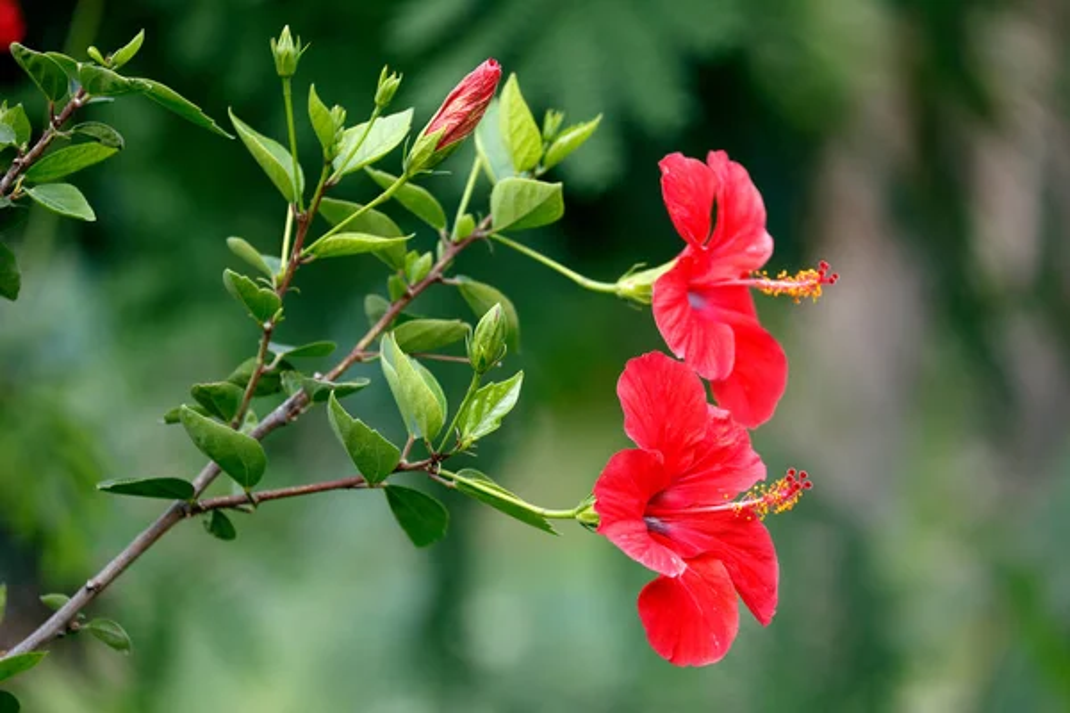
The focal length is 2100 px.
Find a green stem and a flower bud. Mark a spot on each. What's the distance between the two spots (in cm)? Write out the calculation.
Green stem: pixel (293, 139), depth ≈ 67.6 cm
Flower bud: pixel (455, 118), depth ≈ 70.6 cm
Offset across the image ≈ 5.2 cm
Depth offset = 70.6 − 67.6 = 3.0 cm
Distance = √(offset across the image² + depth offset²) = √(5.2² + 3.0²) = 6.0 cm
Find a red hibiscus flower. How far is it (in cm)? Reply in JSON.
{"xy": [691, 510], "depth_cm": 73.4}
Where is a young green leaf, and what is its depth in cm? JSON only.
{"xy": [500, 498], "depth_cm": 67.8}
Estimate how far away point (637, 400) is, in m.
0.699
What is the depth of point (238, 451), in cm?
68.5
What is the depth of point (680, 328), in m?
0.742
